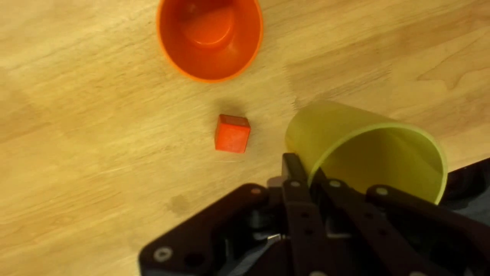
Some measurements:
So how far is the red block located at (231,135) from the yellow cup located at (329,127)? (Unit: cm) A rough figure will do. 19 centimetres
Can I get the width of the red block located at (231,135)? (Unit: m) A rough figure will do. 0.04 metres
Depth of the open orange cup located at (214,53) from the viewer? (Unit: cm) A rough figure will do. 28 centimetres
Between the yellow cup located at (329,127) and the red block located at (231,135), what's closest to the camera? The yellow cup
